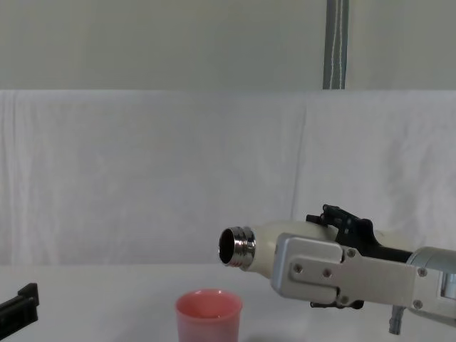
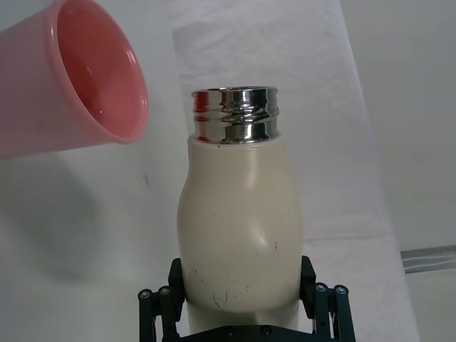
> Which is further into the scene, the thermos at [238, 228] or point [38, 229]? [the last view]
point [38, 229]
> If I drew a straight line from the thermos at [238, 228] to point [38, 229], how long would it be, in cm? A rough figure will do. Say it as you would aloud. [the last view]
twelve centimetres
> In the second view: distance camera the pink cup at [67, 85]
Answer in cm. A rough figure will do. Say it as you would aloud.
eleven centimetres
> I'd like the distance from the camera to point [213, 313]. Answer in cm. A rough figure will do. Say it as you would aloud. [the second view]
fourteen centimetres
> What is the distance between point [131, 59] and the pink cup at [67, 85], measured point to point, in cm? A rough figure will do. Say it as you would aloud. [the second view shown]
six centimetres
